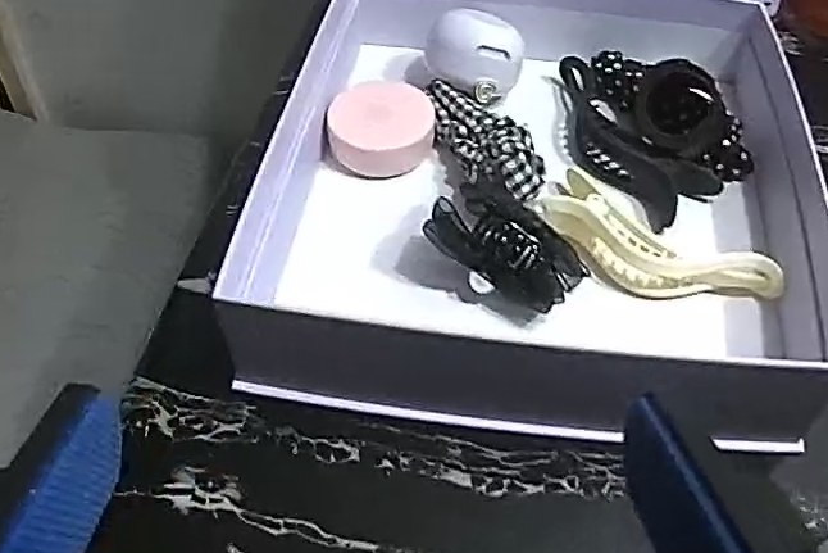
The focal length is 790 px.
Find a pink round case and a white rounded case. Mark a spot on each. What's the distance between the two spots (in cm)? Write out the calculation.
Pink round case: pixel (382, 131), depth ≈ 35.9 cm
White rounded case: pixel (474, 48), depth ≈ 37.0 cm
Gap across the image ≈ 6.0 cm
Depth gap = 37.0 - 35.9 = 1.1 cm
Straight-line distance = √(gap across the image² + depth gap²) = √(6.0² + 1.1²) = 6.1 cm
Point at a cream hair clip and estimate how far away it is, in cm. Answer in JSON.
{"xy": [658, 259], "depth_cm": 30.6}
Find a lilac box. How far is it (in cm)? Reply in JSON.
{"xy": [529, 381], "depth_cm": 25.6}
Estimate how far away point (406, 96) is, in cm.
37.4
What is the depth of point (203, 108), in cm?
84.7
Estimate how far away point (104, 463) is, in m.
0.110
